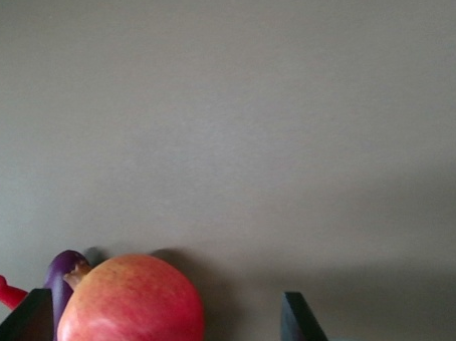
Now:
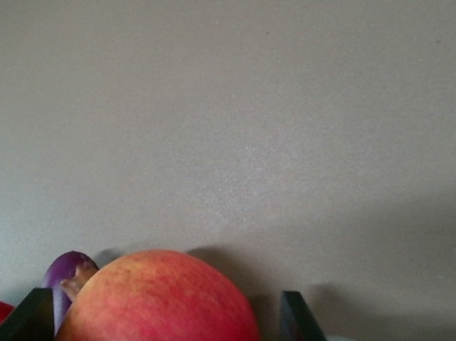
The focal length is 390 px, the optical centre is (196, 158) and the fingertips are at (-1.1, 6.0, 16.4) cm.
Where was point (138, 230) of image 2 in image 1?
[119, 232]
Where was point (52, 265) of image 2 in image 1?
[53, 261]
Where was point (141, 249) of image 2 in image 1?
[123, 251]
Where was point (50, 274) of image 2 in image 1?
[52, 268]
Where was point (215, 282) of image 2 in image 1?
[173, 278]
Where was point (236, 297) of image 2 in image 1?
[187, 288]
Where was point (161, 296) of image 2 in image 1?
[137, 290]
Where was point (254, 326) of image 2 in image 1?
[199, 306]
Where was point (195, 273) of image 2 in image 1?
[160, 273]
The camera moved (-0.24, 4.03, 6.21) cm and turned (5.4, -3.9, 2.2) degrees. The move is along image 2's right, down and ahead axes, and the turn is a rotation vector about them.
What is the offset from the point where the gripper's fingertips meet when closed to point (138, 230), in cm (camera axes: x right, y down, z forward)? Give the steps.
Match in image 1: (119, 232)
Lens distortion: small
Without the rotation = (119, 232) rotated by (-5.4, 3.9, -2.2) degrees = (148, 272)
Parallax in y = 272 - 230 = 42 px
Pixels from centre = 272 - 158 = 114 px
Depth = (focal length * move down - pixels from centre * move ahead) / parallax = (390 * 4.03 - 114 * 6.21) / 42 = (1571.7 - 707.94) / 42 = 863.76 / 42 = 20.6 cm
Right of the camera = (x - centre x) * depth / focal length = (138 - 196) * 20.6 / 390 = -3.1 cm
Down from the camera = (y - centre y) * depth / focal length = (230 - 158) * 20.6 / 390 = 3.8 cm
From the fingertips = (right, down, depth) - fingertips = (-3.1, 3.8, 20.6) - (-1.1, 6.0, 16.4) = (-2.0, -2.2, 4.2) cm
Between the fingers? no
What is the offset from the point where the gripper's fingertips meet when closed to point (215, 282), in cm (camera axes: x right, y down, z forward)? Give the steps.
Match in image 1: (173, 278)
Lens distortion: small
Without the rotation = (173, 278) rotated by (-5.4, 3.9, -2.2) degrees = (205, 320)
Parallax in y = 320 - 282 = 38 px
Pixels from centre = 320 - 158 = 162 px
Depth = (focal length * move down - pixels from centre * move ahead) / parallax = (390 * 4.03 - 162 * 6.21) / 38 = (1571.7 - 1006.02) / 38 = 565.68 / 38 = 14.9 cm
Right of the camera = (x - centre x) * depth / focal length = (215 - 196) * 14.9 / 390 = 0.7 cm
Down from the camera = (y - centre y) * depth / focal length = (282 - 158) * 14.9 / 390 = 4.7 cm
From the fingertips = (right, down, depth) - fingertips = (0.7, 4.7, 14.9) - (-1.1, 6.0, 16.4) = (1.8, -1.3, -1.5) cm
Between the fingers? maybe
